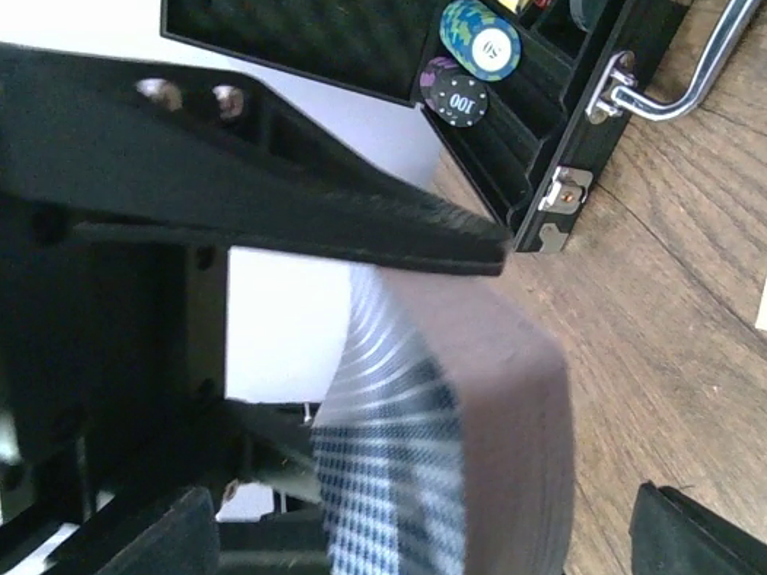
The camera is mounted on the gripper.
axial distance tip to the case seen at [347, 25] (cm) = 42.7
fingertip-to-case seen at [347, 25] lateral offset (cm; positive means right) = -6.0
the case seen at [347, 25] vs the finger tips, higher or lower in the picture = higher
